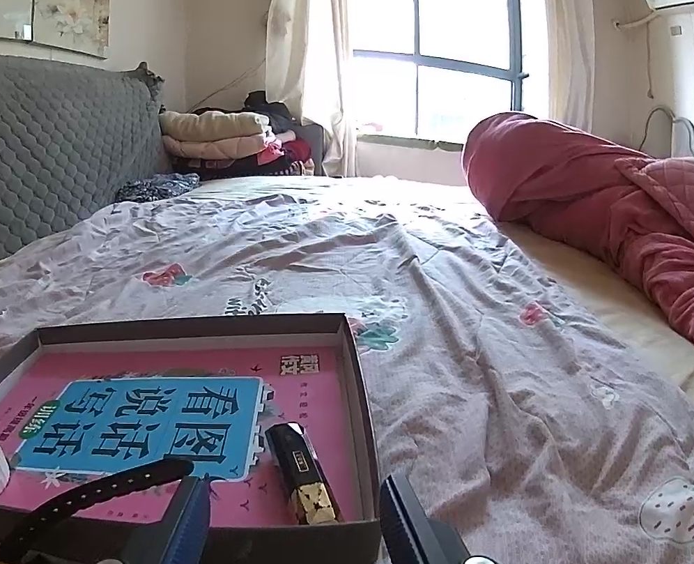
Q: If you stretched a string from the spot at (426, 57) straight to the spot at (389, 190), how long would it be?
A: It comes to 2.60m.
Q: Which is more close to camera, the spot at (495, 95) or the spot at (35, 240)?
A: The spot at (35, 240) sits closer.
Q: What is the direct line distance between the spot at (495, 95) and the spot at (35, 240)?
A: About 3.61m apart.
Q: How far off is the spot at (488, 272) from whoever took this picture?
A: 0.59m, roughly.
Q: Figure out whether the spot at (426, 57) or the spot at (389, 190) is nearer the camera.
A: Going with the spot at (389, 190).
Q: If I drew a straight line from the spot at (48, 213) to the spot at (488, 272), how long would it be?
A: About 1.09m.
